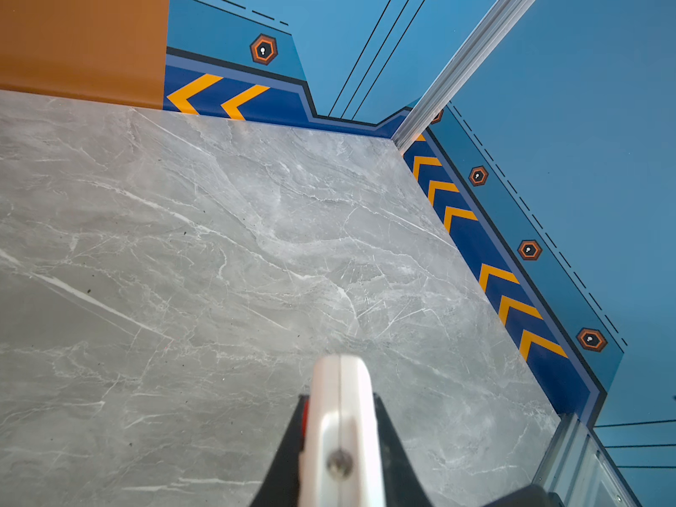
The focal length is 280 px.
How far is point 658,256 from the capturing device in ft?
1.582

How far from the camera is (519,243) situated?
2.092ft

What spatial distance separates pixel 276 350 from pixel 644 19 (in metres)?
0.744

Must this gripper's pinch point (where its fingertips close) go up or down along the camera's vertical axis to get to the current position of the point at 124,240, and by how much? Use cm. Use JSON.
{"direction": "up", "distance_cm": 6.3}

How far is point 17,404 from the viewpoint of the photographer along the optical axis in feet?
0.745

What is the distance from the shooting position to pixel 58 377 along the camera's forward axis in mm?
246

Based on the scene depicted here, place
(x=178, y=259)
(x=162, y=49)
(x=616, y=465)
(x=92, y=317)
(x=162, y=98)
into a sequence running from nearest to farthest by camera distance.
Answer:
1. (x=92, y=317)
2. (x=178, y=259)
3. (x=162, y=49)
4. (x=162, y=98)
5. (x=616, y=465)

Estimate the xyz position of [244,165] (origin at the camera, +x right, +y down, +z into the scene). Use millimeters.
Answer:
(-151, -134, 461)

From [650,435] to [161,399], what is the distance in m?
0.807

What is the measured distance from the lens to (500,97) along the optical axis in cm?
62.1

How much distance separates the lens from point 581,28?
0.508 m

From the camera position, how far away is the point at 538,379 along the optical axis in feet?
2.130

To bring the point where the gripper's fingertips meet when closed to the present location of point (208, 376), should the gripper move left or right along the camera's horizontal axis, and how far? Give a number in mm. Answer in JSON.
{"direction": "left", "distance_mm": 135}

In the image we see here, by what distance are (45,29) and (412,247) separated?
0.598 metres

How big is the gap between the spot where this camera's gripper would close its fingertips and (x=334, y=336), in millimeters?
309

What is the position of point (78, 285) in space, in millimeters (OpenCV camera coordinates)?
(-254, 29, 281)

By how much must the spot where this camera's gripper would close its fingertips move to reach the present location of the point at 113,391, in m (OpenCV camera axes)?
(-0.201, 0.067, 0.164)

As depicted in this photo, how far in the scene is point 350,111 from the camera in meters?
0.656

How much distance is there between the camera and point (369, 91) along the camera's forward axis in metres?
0.628

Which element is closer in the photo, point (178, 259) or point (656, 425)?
point (178, 259)

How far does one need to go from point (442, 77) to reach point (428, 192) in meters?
0.263

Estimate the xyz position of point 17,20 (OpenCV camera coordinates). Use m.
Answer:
(-0.346, -0.237, 0.304)

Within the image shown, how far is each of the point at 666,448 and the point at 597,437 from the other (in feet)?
0.316

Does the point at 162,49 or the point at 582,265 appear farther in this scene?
the point at 582,265

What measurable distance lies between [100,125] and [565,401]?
955 millimetres

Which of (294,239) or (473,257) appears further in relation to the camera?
(473,257)

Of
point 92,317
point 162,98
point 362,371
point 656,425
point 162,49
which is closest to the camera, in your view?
point 362,371
